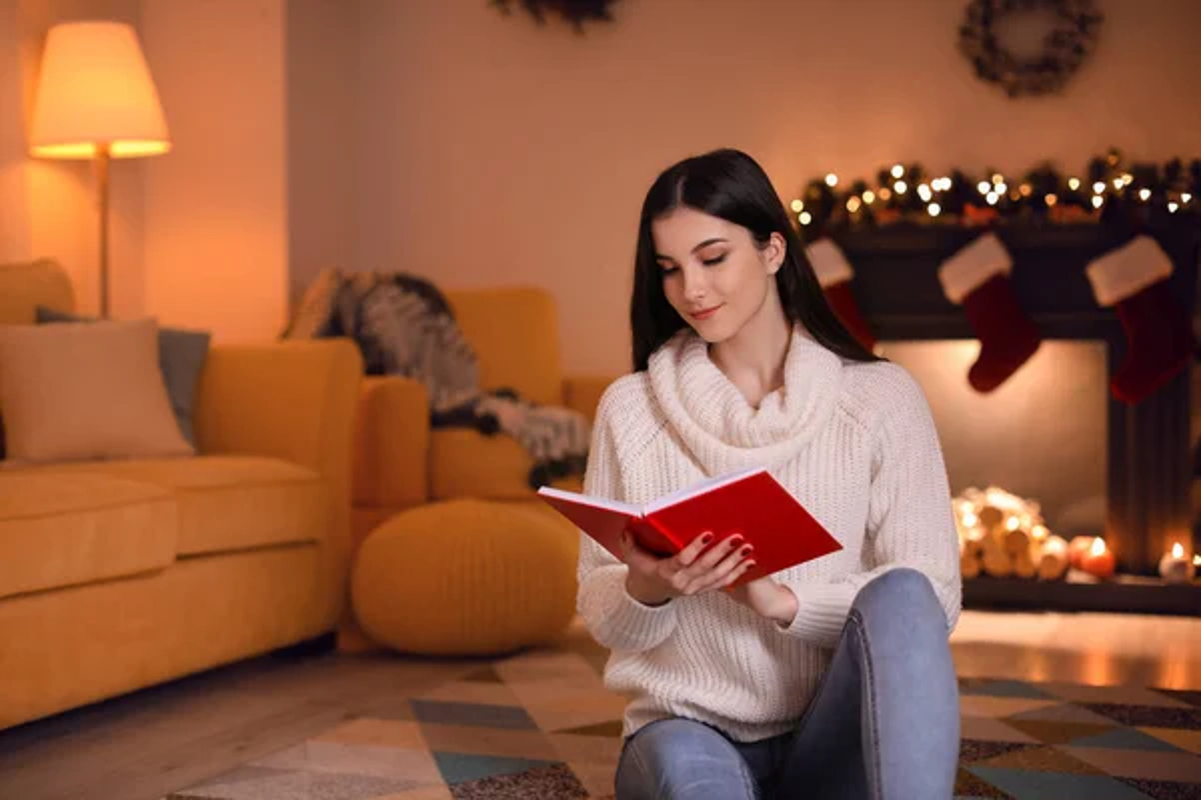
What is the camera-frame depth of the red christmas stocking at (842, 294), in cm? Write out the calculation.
Edge pixels: (819, 237), (870, 351)
Physical size parallel to the image plane ≈ 35.5 cm
Size in pixels = sqrt((870 - 819)^2 + (351 - 237)^2) = 125 px
Focal length ≈ 1570 px
Depth = focal length * physical size / size in pixels = 1570 * 35.5 / 125 = 445.9 cm
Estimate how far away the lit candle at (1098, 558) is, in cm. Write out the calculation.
Edge pixels: (1099, 536), (1099, 579)
Physical size parallel to the image plane ≈ 11.4 cm
Size in pixels = 579 - 536 = 43 px
Depth = focal length * physical size / size in pixels = 1570 * 11.4 / 43 = 416.2 cm
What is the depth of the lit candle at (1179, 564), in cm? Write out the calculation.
Edge pixels: (1159, 563), (1200, 563)
Physical size parallel to the image plane ≈ 11.1 cm
Size in pixels = 1200 - 1159 = 41 px
Depth = focal length * physical size / size in pixels = 1570 * 11.1 / 41 = 425.0 cm
